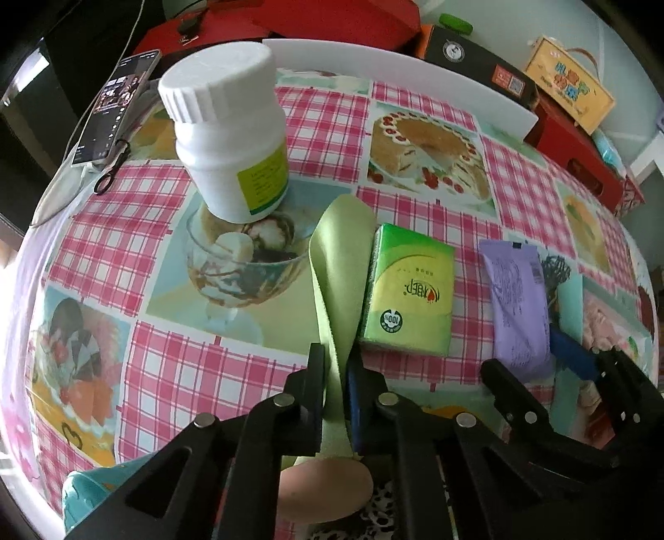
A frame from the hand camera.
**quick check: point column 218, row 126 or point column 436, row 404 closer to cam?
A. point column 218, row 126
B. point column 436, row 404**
A

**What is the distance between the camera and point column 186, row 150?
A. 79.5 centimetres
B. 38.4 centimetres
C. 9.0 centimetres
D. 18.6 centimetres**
C

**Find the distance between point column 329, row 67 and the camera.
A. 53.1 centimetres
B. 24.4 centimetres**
B

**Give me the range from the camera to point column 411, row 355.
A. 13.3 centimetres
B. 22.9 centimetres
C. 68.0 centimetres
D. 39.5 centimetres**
A

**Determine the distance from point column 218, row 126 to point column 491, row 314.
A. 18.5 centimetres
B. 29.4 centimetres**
A

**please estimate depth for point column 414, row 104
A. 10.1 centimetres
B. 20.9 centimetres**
B

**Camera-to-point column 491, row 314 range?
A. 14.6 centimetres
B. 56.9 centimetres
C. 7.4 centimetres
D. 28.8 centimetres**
A

